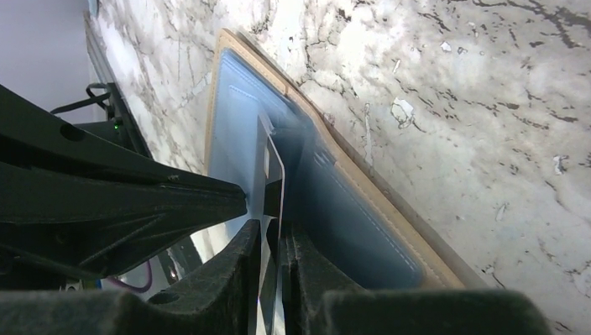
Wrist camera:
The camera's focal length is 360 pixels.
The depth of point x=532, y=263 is 83 millimeters.
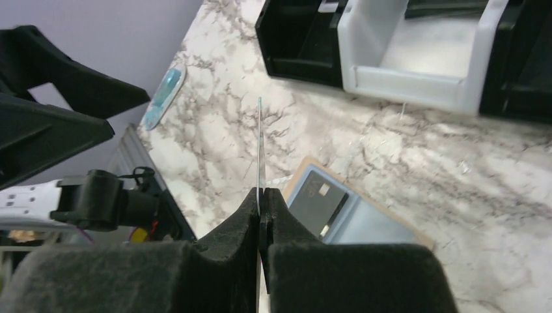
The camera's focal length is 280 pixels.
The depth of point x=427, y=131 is 258 millimeters.
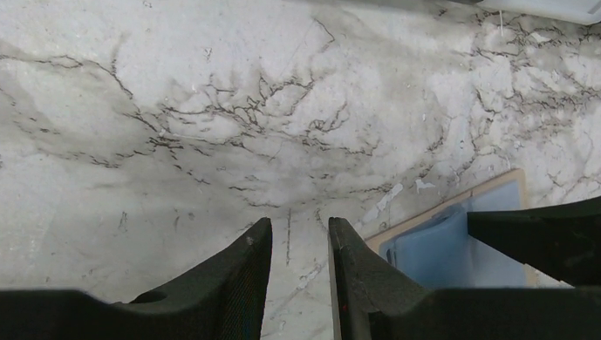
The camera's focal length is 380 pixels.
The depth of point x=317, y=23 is 203 millimeters.
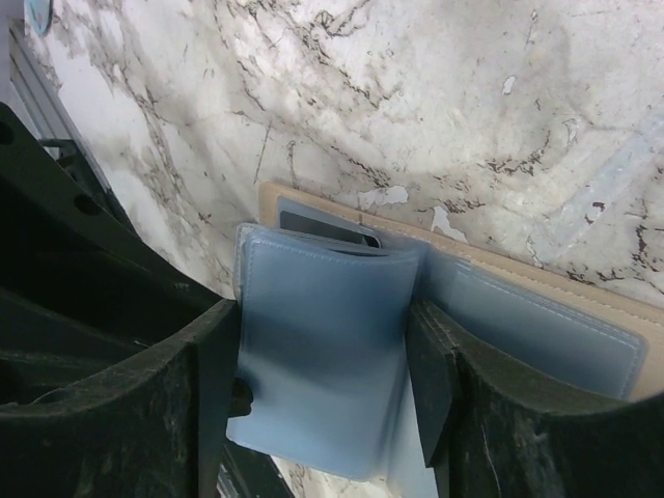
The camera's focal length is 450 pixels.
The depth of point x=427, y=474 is 152 millimeters.
